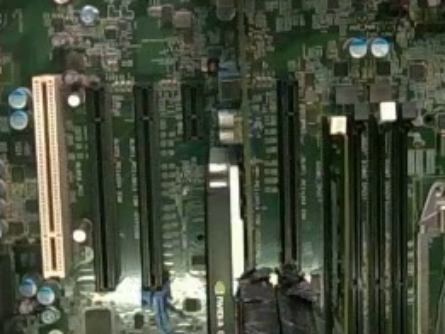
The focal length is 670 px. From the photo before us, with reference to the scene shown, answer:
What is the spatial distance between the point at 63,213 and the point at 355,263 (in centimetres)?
12.9

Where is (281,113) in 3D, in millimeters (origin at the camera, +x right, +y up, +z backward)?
(26, 23, -287)

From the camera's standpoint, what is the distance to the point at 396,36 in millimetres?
284

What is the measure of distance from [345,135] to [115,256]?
115 mm

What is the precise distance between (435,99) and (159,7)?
127 millimetres

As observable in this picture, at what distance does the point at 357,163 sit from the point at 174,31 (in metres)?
0.098

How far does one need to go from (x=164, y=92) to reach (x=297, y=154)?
6.4 centimetres

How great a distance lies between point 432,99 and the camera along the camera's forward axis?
292 millimetres

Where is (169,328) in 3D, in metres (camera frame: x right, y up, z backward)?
(-0.023, -0.071, -0.310)

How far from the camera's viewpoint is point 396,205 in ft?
0.982

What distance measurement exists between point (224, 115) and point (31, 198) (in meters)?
0.112

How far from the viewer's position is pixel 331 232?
0.302 meters

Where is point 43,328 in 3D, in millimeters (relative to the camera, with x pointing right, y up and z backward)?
(-79, -71, -310)

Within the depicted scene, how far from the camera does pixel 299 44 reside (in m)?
0.287

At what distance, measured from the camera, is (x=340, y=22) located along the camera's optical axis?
286 mm

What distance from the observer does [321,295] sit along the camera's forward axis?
30.6cm

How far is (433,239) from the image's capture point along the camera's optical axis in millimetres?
303

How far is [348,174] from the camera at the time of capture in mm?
295
